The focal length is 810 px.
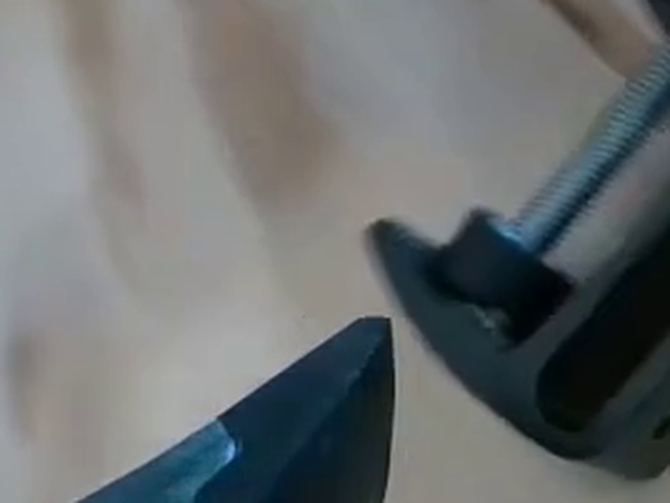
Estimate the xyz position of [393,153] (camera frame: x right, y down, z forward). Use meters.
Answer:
(0.015, -0.023, 0.192)

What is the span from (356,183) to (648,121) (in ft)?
0.274

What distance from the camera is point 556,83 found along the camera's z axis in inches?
6.73

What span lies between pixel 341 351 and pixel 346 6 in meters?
0.154

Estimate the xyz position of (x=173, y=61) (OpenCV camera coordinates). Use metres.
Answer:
(-0.050, -0.061, 0.268)

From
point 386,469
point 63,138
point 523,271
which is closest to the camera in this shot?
point 386,469

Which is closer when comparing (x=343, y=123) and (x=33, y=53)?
(x=343, y=123)

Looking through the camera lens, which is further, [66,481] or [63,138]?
[63,138]

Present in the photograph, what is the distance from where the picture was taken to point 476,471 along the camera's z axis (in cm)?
14.8

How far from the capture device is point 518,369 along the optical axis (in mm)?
121

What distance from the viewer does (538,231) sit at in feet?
0.442

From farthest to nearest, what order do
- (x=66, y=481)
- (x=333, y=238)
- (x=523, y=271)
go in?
1. (x=66, y=481)
2. (x=333, y=238)
3. (x=523, y=271)

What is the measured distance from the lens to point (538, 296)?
0.132 meters

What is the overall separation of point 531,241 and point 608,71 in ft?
0.174

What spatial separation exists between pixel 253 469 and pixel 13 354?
0.662 feet

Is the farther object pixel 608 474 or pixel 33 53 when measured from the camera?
pixel 33 53

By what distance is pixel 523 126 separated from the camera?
17.2cm

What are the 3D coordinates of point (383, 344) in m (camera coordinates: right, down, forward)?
(0.006, 0.011, 0.097)

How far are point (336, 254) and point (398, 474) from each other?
0.055 metres

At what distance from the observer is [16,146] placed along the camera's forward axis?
0.305 meters

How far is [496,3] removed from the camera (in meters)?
0.192

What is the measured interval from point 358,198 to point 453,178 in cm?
2.6

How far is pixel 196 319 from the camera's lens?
211 mm
